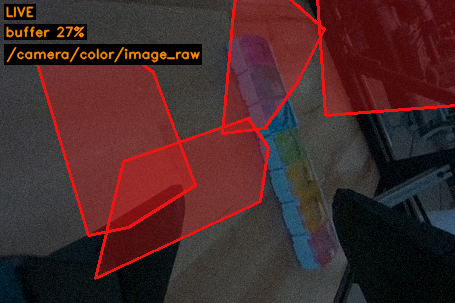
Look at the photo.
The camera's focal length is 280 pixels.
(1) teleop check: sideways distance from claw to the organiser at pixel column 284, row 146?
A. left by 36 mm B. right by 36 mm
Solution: B.
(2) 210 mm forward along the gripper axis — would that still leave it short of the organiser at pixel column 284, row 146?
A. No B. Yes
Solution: A.
